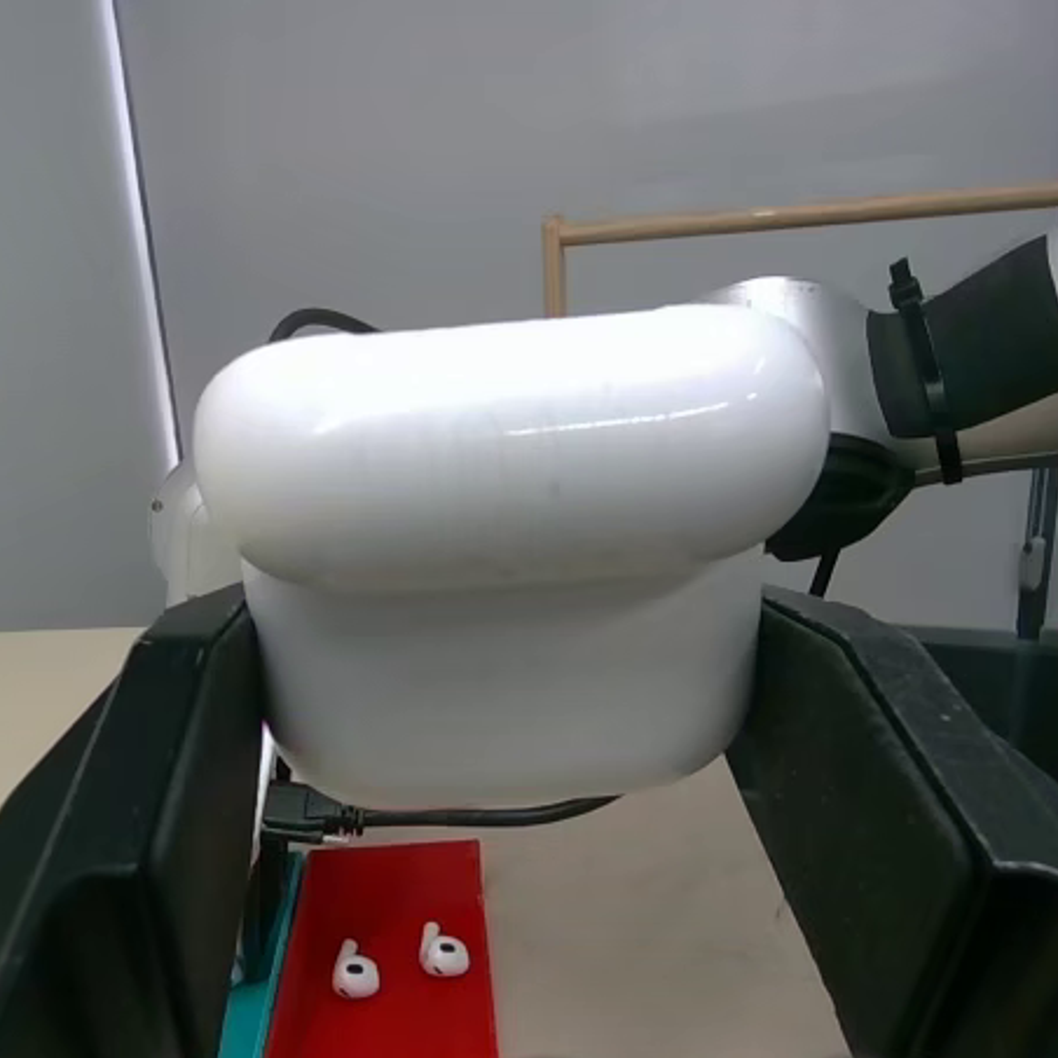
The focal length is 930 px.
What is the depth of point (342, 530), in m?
0.072
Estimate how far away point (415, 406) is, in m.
0.073
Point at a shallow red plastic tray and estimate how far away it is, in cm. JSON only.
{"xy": [427, 1031], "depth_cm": 30.2}
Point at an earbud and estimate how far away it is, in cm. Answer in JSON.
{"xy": [443, 953], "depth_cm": 32.7}
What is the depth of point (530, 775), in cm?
9.2
